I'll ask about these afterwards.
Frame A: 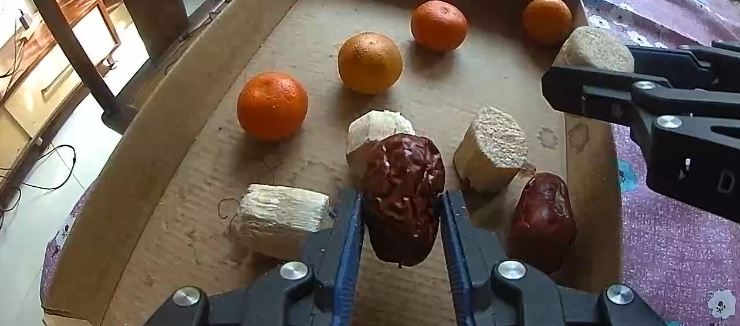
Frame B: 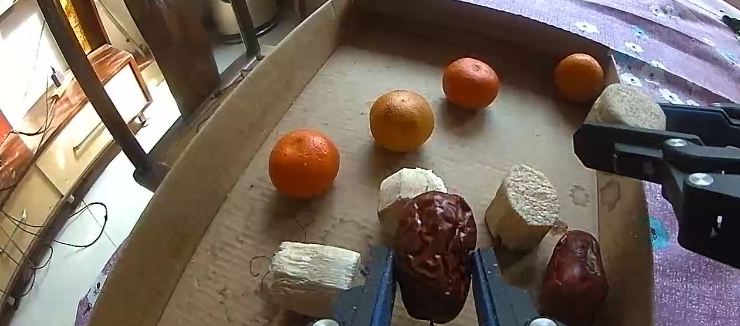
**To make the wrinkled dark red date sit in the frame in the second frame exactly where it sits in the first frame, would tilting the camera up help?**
no

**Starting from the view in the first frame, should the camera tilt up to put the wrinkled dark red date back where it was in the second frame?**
yes

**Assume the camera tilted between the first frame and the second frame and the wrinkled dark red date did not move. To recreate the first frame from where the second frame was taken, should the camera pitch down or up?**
down

